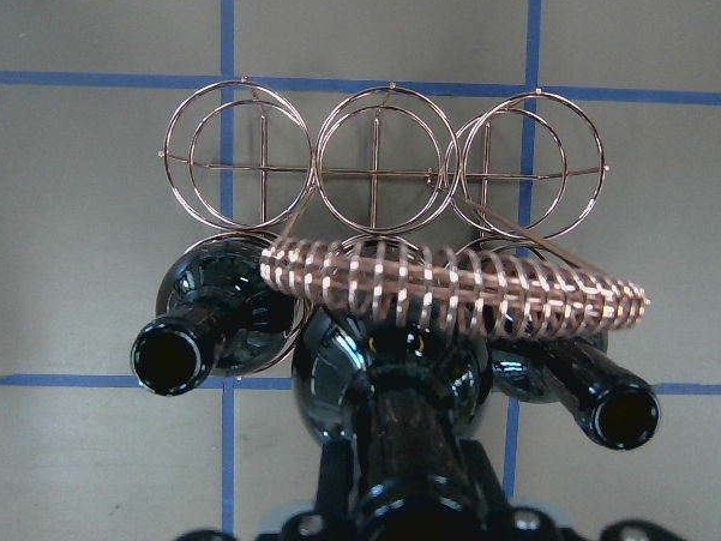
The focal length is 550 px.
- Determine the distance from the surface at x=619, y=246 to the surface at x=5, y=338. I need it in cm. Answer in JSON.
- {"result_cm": 50.4}
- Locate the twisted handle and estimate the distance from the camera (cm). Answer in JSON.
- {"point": [454, 290], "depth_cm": 12.1}
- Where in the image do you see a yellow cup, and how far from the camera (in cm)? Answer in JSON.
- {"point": null, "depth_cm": null}
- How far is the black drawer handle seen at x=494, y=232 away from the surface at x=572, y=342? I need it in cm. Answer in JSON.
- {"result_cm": null}
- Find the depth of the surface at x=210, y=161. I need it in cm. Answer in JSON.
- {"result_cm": 43.3}
